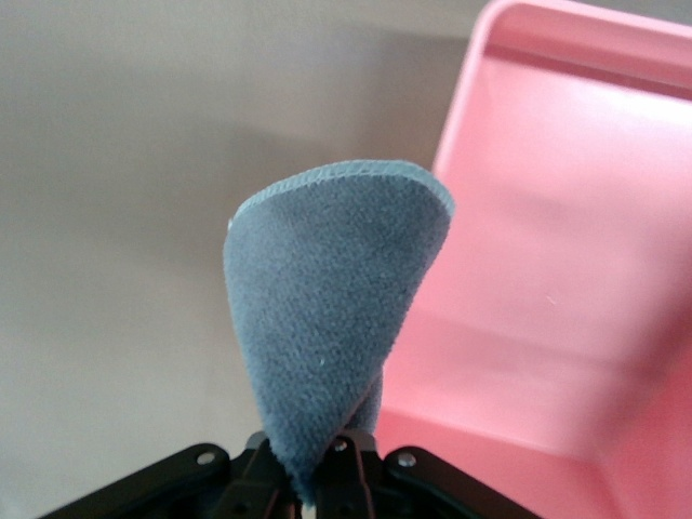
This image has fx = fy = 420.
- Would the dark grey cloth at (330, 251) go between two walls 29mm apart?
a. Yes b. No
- b
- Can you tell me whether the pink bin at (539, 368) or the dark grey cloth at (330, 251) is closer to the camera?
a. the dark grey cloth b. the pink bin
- a
